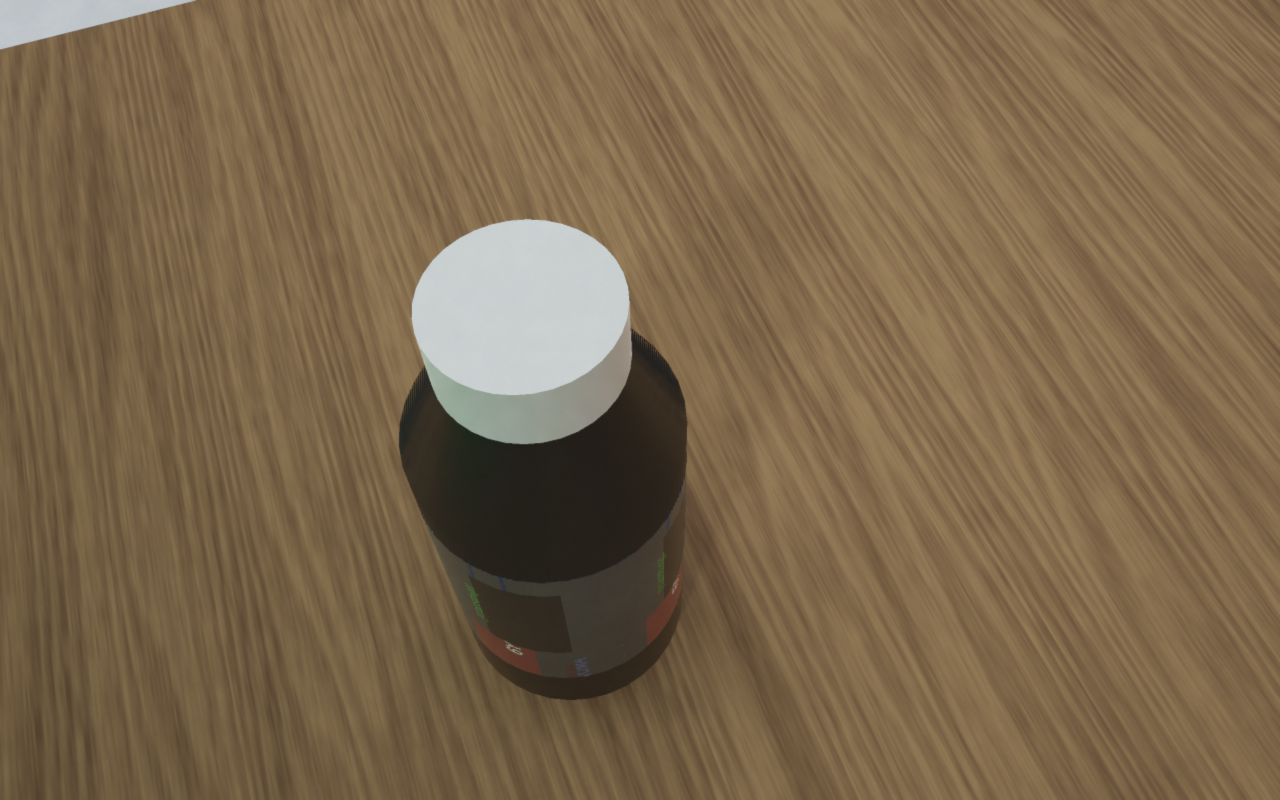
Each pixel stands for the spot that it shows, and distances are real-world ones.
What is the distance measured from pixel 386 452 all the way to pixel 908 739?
133 millimetres

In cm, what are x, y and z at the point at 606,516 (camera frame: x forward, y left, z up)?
(16.8, 0.5, -1.8)

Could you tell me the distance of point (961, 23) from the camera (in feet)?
1.109

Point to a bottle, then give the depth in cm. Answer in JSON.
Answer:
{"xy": [548, 458], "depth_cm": 16.0}

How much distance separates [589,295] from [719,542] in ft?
0.359

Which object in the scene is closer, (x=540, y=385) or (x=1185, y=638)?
(x=540, y=385)

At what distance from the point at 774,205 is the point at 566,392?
0.168 meters

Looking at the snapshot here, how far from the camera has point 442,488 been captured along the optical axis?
0.553ft

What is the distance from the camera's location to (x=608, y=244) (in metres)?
0.296

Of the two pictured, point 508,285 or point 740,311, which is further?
point 740,311

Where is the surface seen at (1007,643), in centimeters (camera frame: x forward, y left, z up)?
(23.6, -7.8, -5.2)

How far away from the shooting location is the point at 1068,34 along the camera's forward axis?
0.334 metres

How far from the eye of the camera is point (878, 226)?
0.297 m

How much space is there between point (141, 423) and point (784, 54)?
20.7 centimetres

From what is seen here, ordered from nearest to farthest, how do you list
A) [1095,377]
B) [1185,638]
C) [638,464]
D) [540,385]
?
[540,385] → [638,464] → [1185,638] → [1095,377]

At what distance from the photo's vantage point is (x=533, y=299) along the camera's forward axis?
6.05 inches

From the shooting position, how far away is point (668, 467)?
17.4cm

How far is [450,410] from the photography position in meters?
0.157
